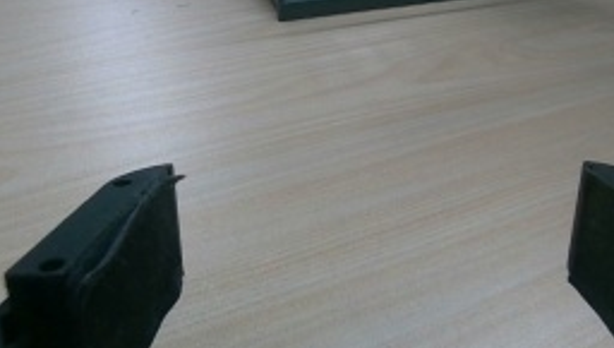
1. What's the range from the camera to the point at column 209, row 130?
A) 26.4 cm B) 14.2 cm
A)
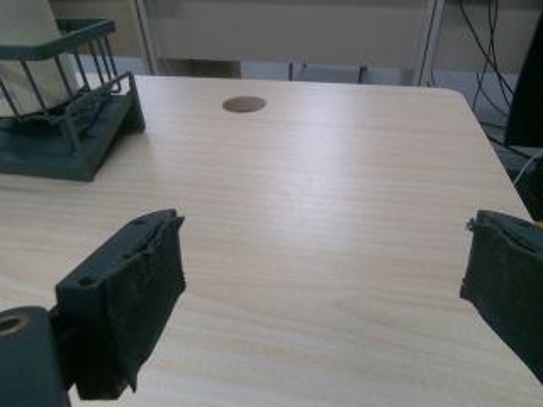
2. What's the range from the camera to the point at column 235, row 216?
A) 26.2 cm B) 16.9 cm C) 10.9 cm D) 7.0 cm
A)
